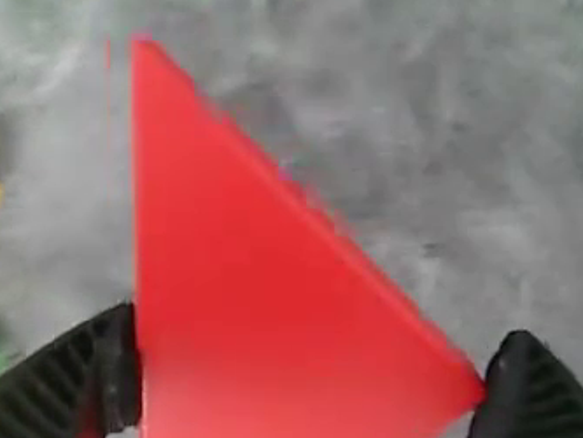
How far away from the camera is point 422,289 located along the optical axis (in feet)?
0.514

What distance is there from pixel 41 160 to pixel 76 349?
4.6cm

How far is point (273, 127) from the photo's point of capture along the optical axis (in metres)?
0.143

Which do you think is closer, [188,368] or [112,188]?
[188,368]

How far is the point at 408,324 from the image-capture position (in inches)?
4.36

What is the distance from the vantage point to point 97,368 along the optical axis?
10.8 cm

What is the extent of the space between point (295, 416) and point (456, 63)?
67 millimetres

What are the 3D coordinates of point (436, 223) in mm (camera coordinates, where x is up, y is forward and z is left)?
(-1, 152, -27)

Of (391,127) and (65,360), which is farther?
(391,127)

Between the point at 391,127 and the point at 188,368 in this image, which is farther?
the point at 391,127

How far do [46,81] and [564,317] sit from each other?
10.9 centimetres

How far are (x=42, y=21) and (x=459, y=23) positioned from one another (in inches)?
2.83

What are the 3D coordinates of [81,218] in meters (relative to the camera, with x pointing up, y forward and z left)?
(0.000, 0.148, 0.040)

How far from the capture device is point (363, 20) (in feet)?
0.450

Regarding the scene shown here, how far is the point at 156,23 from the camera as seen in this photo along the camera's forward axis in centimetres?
13.5

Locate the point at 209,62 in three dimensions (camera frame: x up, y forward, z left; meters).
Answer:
(0.028, 0.138, 0.014)

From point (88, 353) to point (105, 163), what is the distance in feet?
0.144

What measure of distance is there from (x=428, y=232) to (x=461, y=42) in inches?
1.39

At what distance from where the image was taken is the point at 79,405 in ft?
0.330

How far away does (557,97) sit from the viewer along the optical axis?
0.145 m

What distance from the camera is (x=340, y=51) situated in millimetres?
139
